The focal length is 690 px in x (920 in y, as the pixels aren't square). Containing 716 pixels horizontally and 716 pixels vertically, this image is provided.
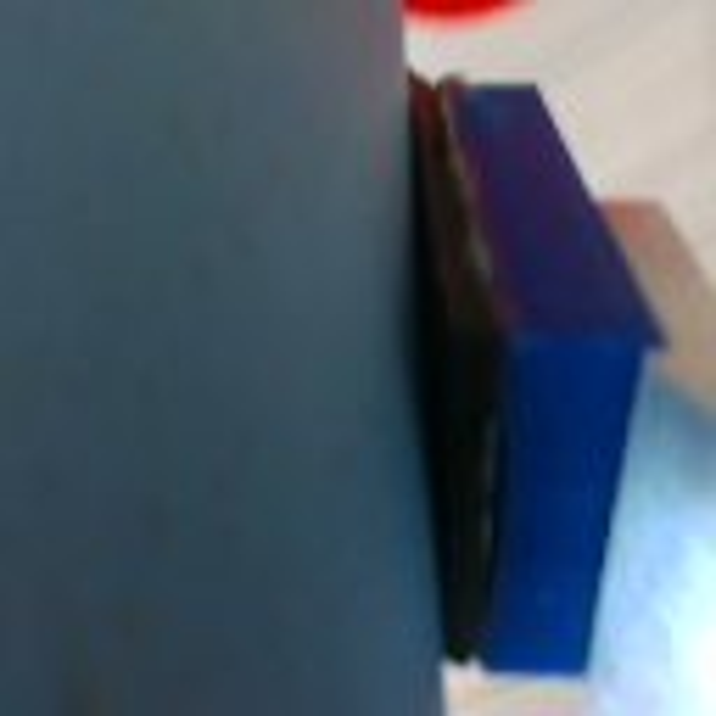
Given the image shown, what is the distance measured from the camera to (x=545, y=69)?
0.759ft

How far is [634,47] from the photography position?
0.227 meters

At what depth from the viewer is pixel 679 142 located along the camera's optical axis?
0.243 m

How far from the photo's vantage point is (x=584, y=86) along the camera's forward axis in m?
0.234

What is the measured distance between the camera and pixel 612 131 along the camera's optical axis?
241 mm

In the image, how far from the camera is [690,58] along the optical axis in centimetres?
22.8

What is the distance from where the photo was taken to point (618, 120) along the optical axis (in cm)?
23.9

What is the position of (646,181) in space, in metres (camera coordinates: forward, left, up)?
(0.251, -0.103, 0.047)

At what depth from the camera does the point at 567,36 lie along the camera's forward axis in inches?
8.89

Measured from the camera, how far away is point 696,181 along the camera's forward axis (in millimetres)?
250

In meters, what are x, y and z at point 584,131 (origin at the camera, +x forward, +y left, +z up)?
(0.242, -0.078, 0.059)
